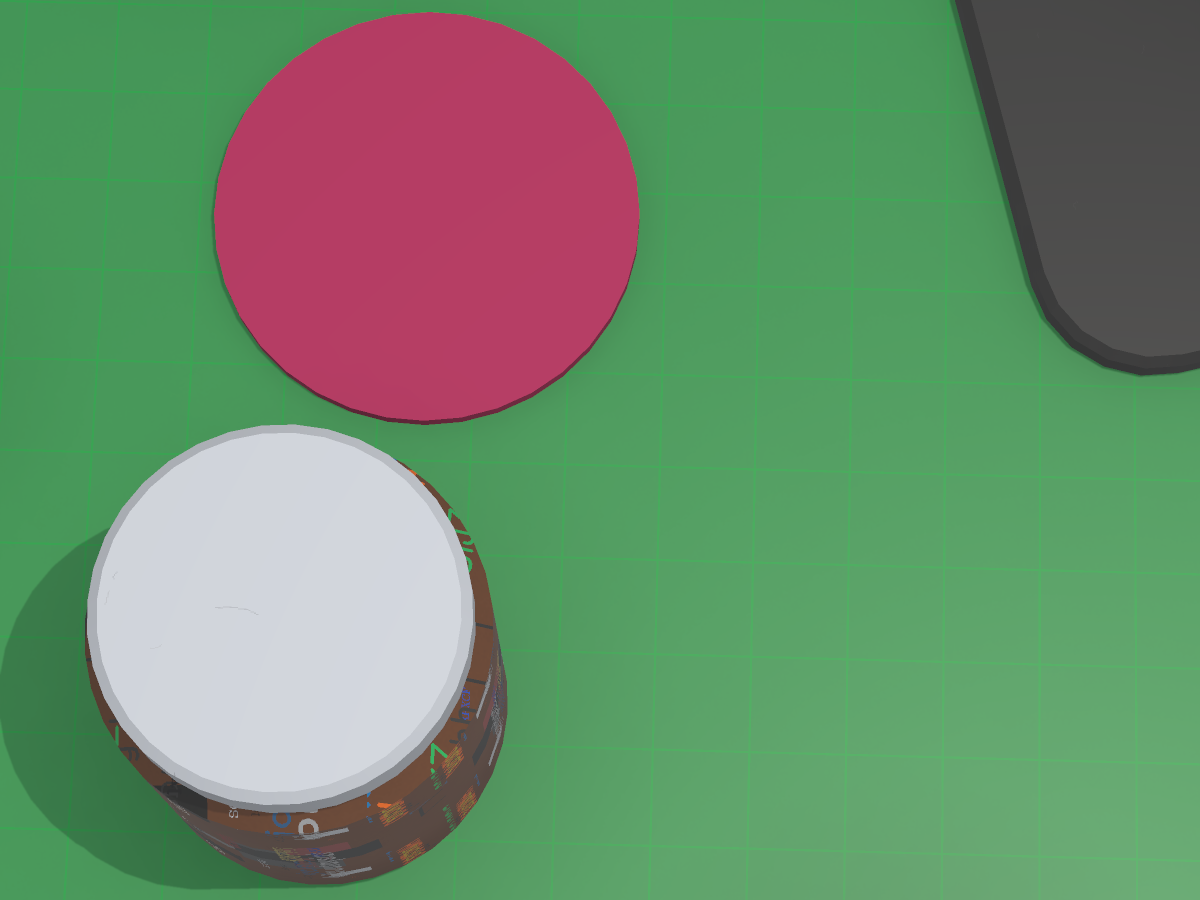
From the camera, how far is the spot at pixel <994, 579>? -> approx. 76.0 centimeters
Which of the two, the jar near <299, 653> or the spot at pixel <1130, 2>, is further from the camera? -> the spot at pixel <1130, 2>
Judging by depth only, is the spot at pixel <191, 440> nearer to the viewer than the spot at pixel <242, 510>? True or false? -> false
How far apart are the coaster near <427, 218> and the jar near <299, 653> in real space, point to point? -> approx. 15.4 centimeters
Next: depth of the coaster near <427, 218> minus depth of the spot at pixel <195, 518>. -> approx. 12.2 centimeters
Distance of the spot at pixel <391, 446> from the lens? -> approx. 76.7 centimeters
